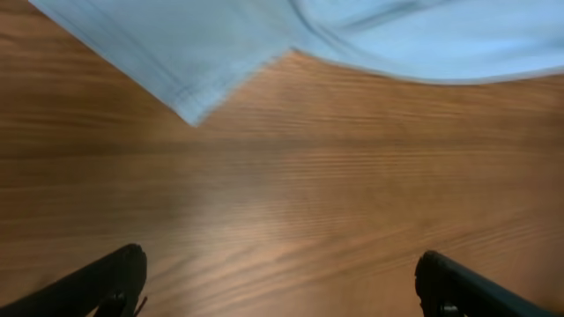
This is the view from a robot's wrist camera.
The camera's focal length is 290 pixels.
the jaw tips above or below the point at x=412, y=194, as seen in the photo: below
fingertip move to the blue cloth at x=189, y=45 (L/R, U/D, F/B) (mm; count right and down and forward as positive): (-56, -58, 113)
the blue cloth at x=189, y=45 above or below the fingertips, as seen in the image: above
